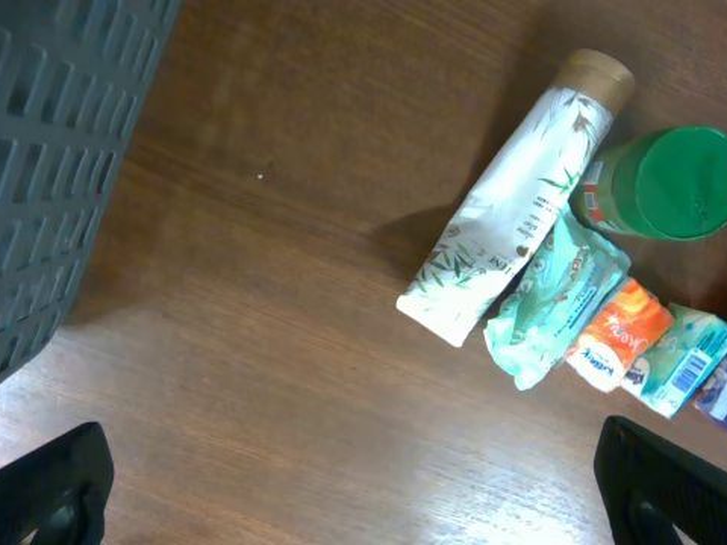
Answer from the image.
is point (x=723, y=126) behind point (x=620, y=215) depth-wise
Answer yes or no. yes
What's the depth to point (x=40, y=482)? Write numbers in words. three inches
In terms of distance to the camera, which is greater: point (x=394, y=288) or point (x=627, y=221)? point (x=394, y=288)
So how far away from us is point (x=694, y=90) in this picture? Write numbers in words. fourteen inches
